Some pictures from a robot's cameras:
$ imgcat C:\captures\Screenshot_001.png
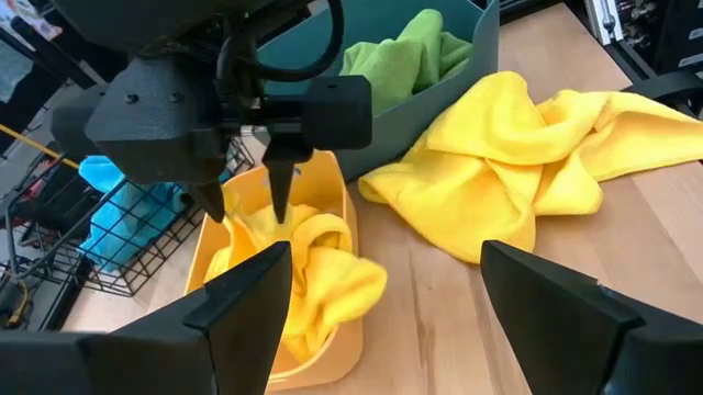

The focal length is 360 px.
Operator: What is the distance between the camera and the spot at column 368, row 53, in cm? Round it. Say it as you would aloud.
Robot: Thirty-nine centimetres
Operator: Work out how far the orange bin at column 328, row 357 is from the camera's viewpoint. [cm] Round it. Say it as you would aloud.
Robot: Twenty-six centimetres
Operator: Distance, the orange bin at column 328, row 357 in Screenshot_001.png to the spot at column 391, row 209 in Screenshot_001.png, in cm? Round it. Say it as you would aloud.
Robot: Sixteen centimetres
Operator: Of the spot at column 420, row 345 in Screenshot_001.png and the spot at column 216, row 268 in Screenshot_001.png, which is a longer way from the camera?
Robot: The spot at column 216, row 268 in Screenshot_001.png
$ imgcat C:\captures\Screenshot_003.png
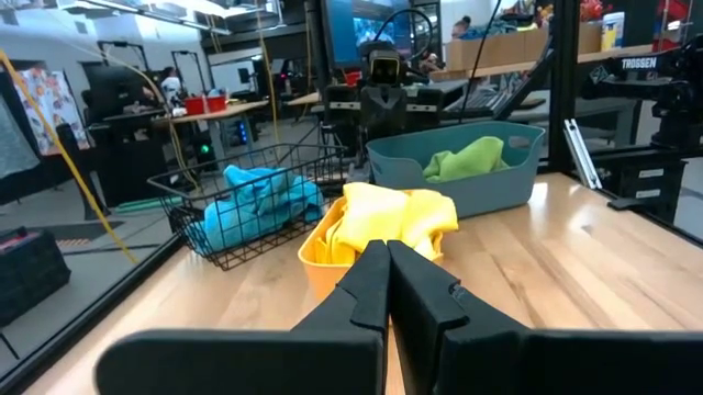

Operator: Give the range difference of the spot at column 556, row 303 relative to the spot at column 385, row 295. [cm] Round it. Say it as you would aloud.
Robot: Twenty-nine centimetres
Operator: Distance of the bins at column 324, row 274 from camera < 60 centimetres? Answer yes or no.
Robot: Yes
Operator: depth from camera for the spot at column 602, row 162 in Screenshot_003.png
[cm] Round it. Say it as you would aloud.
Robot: Seventy-two centimetres
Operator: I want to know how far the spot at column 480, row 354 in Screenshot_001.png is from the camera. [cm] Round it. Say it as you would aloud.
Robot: Twenty-six centimetres
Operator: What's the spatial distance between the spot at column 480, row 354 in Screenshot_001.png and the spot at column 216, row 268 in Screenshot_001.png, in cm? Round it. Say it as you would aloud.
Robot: Twenty-four centimetres
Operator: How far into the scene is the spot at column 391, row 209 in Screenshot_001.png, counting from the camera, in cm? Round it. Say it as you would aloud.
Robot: Thirty-seven centimetres
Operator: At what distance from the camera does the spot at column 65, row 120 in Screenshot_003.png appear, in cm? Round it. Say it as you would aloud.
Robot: Four hundred seventeen centimetres
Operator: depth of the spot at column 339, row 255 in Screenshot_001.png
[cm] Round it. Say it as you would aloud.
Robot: Twenty-eight centimetres
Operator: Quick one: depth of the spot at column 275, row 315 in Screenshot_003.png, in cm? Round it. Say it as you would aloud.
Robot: Forty-one centimetres
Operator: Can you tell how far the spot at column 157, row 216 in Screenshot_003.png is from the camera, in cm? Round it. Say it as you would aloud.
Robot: Three hundred fifty-nine centimetres
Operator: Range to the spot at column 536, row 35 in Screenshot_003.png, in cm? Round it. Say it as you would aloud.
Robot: Two hundred eight centimetres
